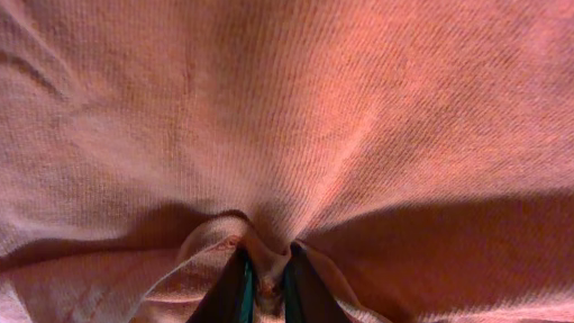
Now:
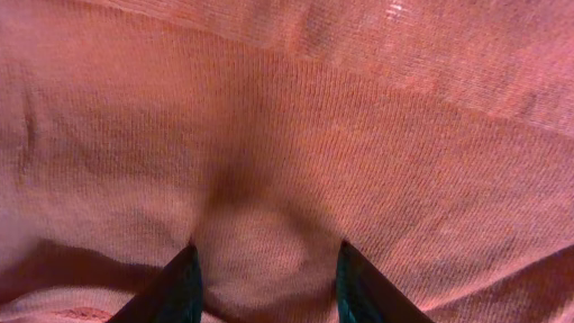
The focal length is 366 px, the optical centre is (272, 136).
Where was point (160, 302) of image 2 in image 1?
on the gripper
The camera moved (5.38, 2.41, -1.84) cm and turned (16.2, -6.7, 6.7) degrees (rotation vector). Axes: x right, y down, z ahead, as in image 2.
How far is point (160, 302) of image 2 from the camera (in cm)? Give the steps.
Match in image 1: it moves with the camera, so can't triangulate
Depth by eye ≈ 6.5 cm
